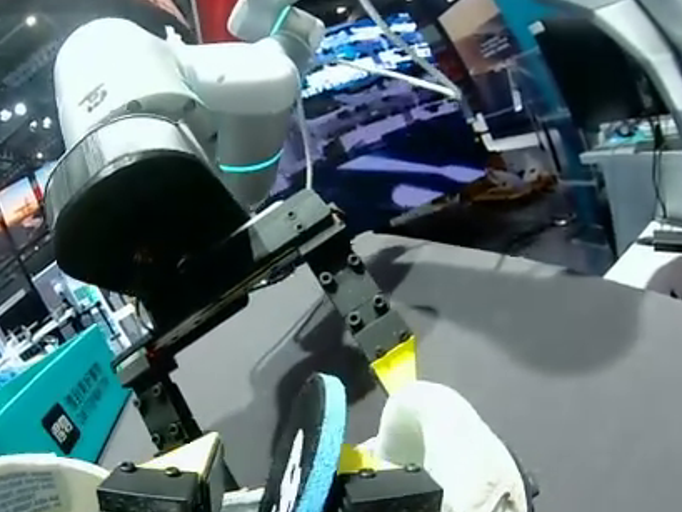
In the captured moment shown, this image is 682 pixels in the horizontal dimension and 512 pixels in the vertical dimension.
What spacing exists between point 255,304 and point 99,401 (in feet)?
1.29

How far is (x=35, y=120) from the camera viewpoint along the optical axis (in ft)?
12.75

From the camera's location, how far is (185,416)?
0.477 feet

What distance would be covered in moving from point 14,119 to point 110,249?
6.43m

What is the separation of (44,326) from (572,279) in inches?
239.86

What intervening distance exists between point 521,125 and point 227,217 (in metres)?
4.34

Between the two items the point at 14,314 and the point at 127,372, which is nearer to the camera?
the point at 127,372

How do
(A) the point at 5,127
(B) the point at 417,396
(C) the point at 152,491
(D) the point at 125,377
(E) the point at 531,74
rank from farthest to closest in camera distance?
(A) the point at 5,127
(E) the point at 531,74
(D) the point at 125,377
(B) the point at 417,396
(C) the point at 152,491

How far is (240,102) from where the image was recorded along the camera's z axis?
0.27 metres

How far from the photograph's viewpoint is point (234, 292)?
6.05 inches

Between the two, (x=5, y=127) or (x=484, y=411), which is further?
(x=5, y=127)

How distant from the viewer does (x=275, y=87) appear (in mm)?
279

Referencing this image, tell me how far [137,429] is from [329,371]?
0.29 meters

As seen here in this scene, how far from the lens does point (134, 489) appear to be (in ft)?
0.20

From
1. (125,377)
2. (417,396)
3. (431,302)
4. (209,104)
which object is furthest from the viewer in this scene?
(431,302)

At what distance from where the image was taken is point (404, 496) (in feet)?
0.23

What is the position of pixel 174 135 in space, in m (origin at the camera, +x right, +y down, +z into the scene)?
(-0.057, -0.045, 0.111)

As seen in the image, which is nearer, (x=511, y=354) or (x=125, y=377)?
(x=125, y=377)

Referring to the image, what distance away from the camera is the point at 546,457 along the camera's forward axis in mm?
156

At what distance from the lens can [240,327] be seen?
0.63 metres

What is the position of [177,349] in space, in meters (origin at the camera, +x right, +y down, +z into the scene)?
(-0.084, 0.048, 0.165)

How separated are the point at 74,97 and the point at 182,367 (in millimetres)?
511

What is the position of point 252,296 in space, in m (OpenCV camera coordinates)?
(-0.212, 0.095, 0.829)
